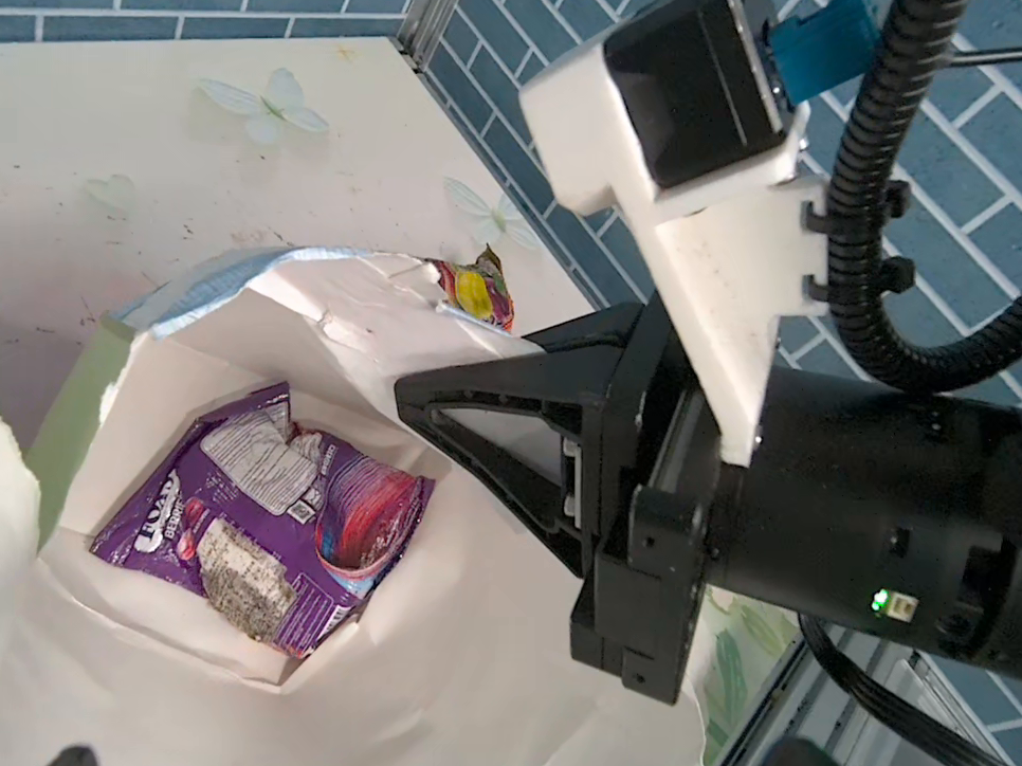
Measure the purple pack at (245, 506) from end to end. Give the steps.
True size ≈ 12.1 cm
Opposite edges: (168, 454), (371, 590)
Apparent size = √((371 − 168)² + (590 − 454)²) = 244 px
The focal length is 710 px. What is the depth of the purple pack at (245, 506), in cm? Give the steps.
Distance = focal length × true size / apparent size = 710 × 12.1 / 244 = 35.2 cm
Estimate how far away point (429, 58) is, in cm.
86.8
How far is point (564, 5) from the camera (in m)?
0.742
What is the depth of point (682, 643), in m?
0.179
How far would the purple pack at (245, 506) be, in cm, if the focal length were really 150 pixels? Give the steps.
Distance = focal length × true size / apparent size = 150 × 12.1 / 244 = 7.4 cm
